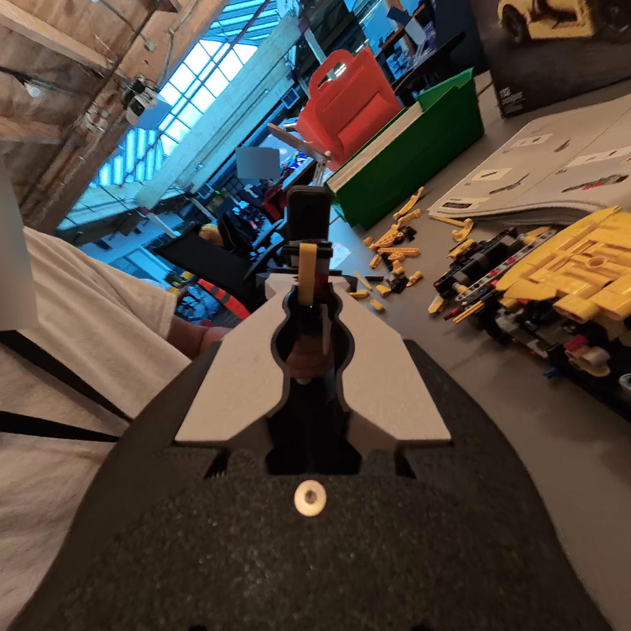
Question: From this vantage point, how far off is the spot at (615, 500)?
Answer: 12.0 centimetres.

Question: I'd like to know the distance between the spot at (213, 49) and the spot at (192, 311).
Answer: 489.5 centimetres.

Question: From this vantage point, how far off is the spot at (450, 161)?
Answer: 49.1 centimetres.

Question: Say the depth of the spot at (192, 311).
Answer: 489.9 centimetres.

